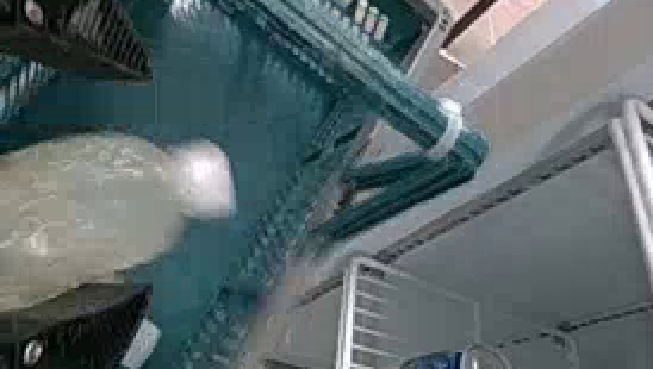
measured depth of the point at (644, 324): 564 millimetres.
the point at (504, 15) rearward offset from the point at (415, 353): 1023 millimetres.
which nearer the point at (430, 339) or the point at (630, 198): The point at (630, 198).
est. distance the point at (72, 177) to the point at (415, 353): 476 millimetres.
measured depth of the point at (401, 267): 542 millimetres.
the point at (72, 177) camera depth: 142 millimetres.
